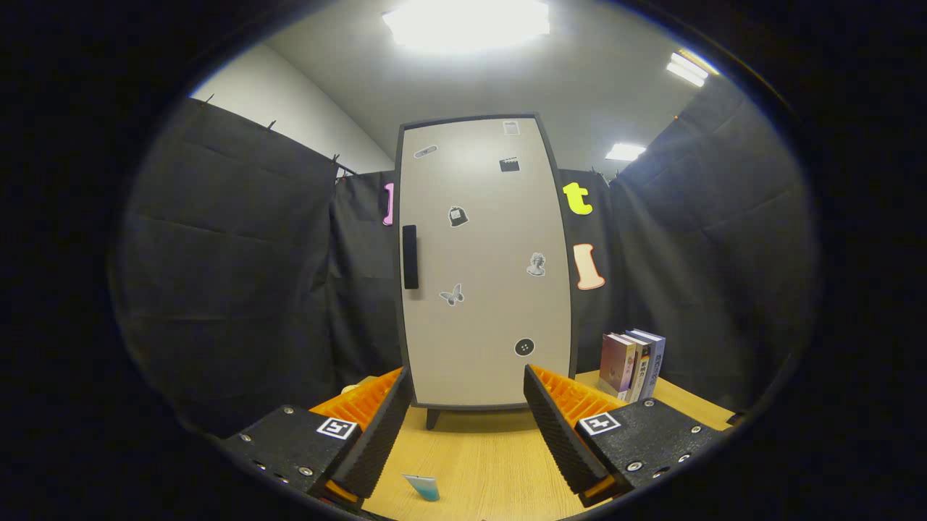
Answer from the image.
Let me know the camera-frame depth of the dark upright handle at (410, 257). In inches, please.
17.9in

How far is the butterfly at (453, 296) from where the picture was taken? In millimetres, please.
477mm

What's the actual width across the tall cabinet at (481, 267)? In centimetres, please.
34.9cm

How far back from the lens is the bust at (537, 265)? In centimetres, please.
47.8cm

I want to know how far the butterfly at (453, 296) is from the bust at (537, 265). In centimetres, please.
18.6cm

